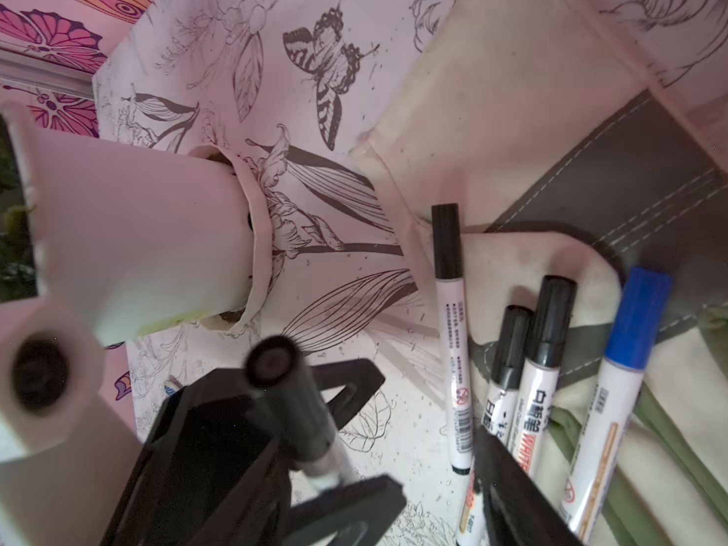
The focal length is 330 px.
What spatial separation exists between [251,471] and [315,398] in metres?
0.021

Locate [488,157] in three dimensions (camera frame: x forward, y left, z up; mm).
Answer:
(158, -61, 53)

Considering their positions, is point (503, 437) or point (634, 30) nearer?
point (634, 30)

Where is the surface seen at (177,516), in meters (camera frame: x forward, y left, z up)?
(0.121, 0.064, -0.079)

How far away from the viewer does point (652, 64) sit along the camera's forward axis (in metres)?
0.119

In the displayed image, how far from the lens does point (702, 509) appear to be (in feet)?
0.389

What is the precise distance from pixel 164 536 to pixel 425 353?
139 mm

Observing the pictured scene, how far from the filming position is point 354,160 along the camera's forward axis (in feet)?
0.682

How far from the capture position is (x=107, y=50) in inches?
20.39

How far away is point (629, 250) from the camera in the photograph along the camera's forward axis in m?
0.124

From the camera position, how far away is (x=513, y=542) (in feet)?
0.252

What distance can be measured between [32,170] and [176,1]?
281 mm

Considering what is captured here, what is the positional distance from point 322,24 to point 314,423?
23.9 centimetres

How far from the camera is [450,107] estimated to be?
16.7cm

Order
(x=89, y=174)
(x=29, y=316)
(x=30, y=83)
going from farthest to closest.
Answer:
1. (x=30, y=83)
2. (x=89, y=174)
3. (x=29, y=316)

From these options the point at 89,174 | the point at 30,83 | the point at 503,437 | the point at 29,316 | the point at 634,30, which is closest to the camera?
the point at 29,316

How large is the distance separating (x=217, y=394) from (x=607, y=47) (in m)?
0.206

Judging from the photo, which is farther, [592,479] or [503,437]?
[503,437]

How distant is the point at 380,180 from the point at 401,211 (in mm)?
23

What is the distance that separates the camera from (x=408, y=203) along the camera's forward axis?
189mm

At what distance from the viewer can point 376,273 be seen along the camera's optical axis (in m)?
0.219

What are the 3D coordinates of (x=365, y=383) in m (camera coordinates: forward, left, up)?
(0.149, -0.001, -0.045)

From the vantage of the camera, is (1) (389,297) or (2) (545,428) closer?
(2) (545,428)
